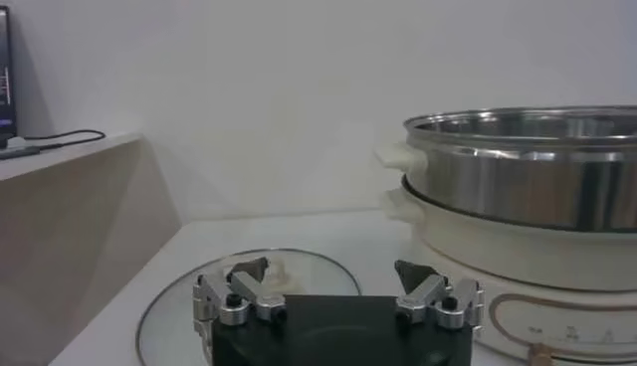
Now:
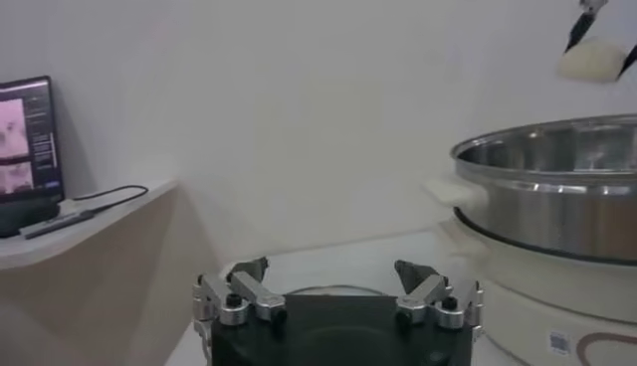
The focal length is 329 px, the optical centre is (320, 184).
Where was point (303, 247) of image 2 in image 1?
[263, 213]
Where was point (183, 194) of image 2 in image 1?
[146, 148]
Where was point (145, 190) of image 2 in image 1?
[102, 135]
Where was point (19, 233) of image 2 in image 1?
out of view
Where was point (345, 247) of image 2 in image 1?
[305, 217]
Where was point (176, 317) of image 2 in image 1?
[129, 274]
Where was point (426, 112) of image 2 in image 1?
[397, 91]
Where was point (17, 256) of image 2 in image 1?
out of view
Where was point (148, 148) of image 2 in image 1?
[113, 96]
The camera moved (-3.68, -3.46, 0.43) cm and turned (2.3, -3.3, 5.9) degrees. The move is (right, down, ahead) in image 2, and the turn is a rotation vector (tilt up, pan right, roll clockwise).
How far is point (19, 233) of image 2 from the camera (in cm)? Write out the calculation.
Match in image 1: out of view, so can't triangulate
Depth ~ 46.1 cm
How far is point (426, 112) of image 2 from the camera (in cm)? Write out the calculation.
Match in image 1: (397, 91)
Lens distortion: small
Corrected for the turn = (397, 91) rotated by (-2.3, 3.3, -5.9) degrees = (407, 95)
Parallax in x = 407 - 426 = -19 px
Pixels from centre = 407 - 320 = 87 px
Depth = (focal length * move right - pixels from centre * move ahead) / parallax = (329 * (-3.68) - 87 * 0.43) / (-19) = (-1210.72 - 37.41) / (-19) = -1248.13 / (-19) = 65.7 cm
